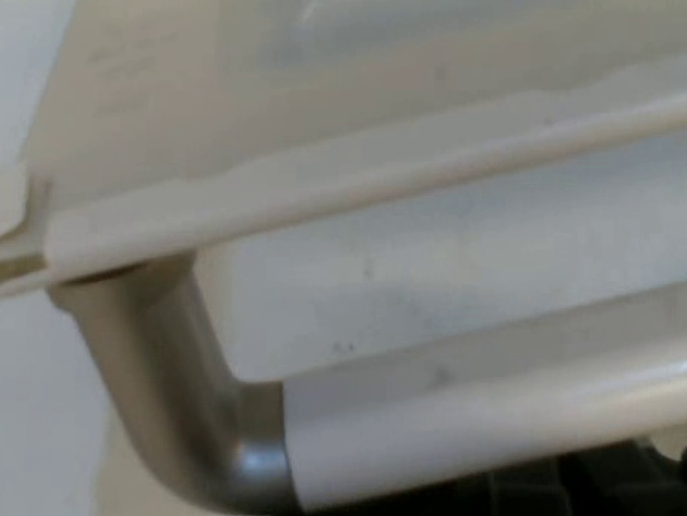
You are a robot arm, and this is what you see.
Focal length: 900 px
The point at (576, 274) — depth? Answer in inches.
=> Around 10.9 in.
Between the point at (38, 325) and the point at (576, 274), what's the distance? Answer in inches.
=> Around 6.8 in.
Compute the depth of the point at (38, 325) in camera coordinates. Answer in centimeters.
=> Around 29.7 cm.
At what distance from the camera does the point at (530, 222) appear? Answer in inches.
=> Around 11.3 in.
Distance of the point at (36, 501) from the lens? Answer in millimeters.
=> Around 276 mm.
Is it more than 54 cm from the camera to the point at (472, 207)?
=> No.
